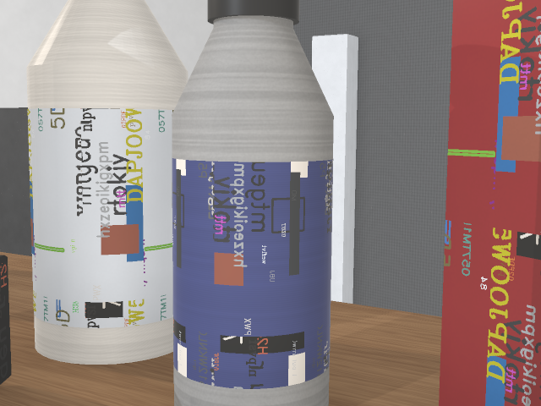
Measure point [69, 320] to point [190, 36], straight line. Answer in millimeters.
2845
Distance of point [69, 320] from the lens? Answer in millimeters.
275
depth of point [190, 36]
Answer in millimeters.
3002
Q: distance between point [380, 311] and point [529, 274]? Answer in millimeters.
169
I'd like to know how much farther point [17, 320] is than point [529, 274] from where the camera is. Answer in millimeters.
142
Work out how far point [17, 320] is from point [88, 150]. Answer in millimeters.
117
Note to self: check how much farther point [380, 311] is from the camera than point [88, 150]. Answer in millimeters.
92
